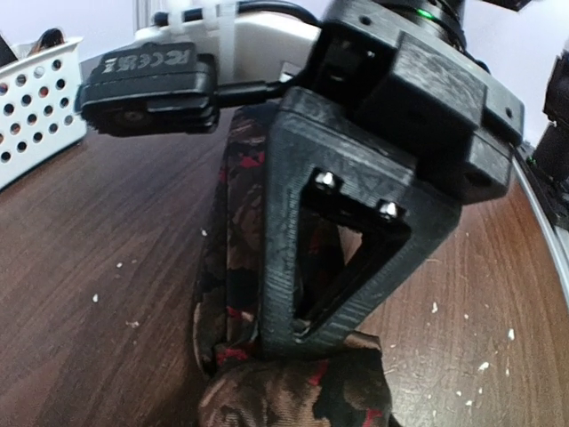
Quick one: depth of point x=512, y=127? roughly 6.2 centimeters
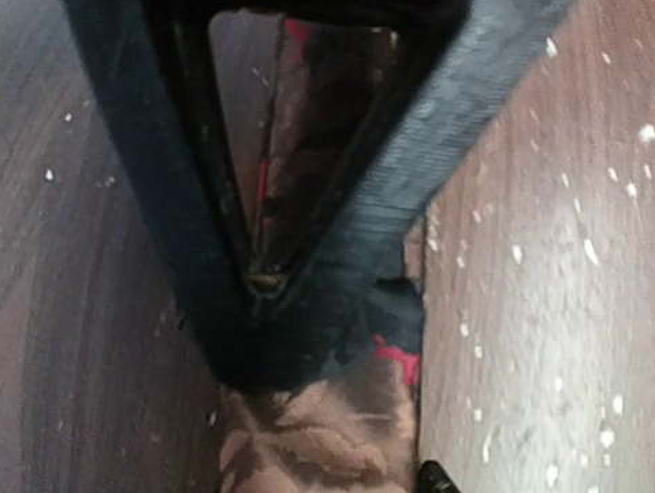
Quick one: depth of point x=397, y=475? roughly 6.7 centimeters
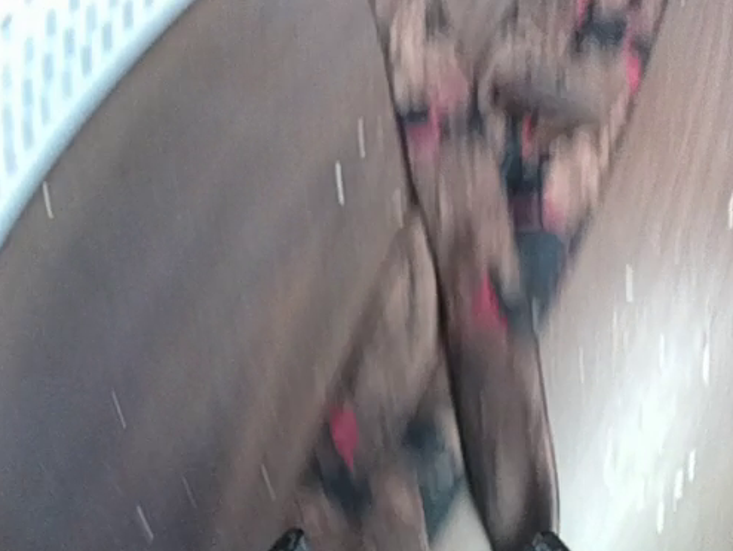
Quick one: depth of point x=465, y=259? roughly 18.2 centimeters
